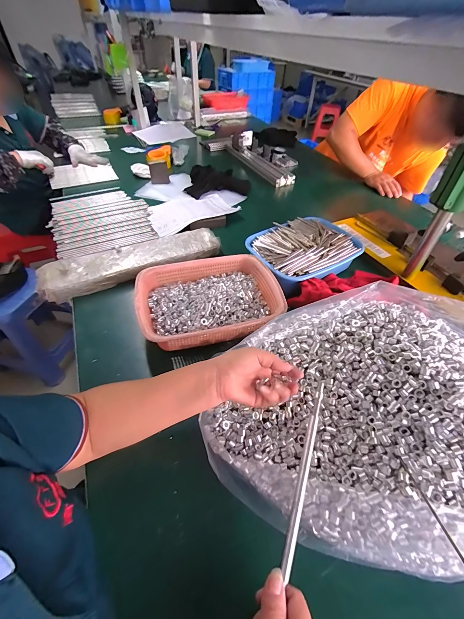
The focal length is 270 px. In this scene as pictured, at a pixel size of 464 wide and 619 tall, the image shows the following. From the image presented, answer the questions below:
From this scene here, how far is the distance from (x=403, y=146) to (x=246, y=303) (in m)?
1.09

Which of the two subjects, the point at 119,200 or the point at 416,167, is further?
the point at 416,167

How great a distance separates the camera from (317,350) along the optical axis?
1.504ft

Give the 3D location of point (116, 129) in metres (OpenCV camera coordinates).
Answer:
(-0.624, -0.975, 1.465)

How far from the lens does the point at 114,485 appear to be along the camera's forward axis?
0.39 m

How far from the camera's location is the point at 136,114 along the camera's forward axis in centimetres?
141.8

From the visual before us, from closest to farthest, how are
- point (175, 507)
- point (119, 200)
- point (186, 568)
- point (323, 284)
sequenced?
point (186, 568)
point (175, 507)
point (323, 284)
point (119, 200)

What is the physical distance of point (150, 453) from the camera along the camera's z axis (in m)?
0.42

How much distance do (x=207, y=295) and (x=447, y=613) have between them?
1.798ft

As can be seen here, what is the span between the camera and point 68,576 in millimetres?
225

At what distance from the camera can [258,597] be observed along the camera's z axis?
0.921 feet

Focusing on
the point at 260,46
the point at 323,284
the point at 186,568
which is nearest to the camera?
the point at 186,568

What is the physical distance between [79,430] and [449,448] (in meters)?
0.47

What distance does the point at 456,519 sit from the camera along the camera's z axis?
0.979 ft

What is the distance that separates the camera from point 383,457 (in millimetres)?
355

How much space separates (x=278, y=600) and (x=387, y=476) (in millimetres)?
182

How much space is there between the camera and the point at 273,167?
3.637 feet

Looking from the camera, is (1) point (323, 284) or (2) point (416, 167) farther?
(2) point (416, 167)

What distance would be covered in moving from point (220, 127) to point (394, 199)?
1.15 m

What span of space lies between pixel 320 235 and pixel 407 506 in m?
0.57

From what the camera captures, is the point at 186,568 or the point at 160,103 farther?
the point at 160,103

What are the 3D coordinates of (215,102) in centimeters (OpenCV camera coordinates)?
(-10.1, -129.9, 169.4)

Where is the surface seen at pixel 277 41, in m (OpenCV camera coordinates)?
(0.072, -0.421, 0.425)
